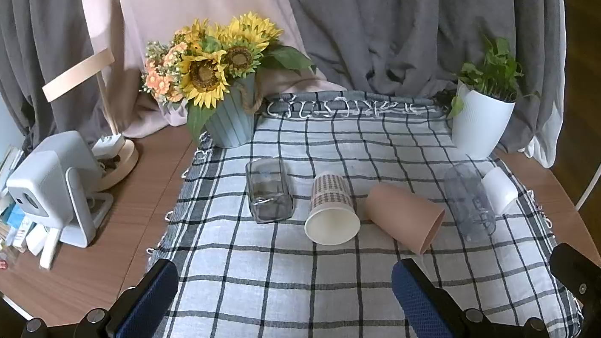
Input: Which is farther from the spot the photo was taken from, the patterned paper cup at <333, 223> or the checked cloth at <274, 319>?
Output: The patterned paper cup is the more distant one.
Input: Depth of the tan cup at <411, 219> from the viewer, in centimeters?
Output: The tan cup at <411, 219> sits about 30.7 centimeters away.
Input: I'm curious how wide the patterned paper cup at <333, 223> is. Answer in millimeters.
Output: Close to 63 millimeters.
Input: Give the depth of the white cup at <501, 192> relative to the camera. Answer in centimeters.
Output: It's about 32.8 centimeters away.
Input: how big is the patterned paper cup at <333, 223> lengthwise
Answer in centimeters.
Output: Roughly 10.2 centimeters.
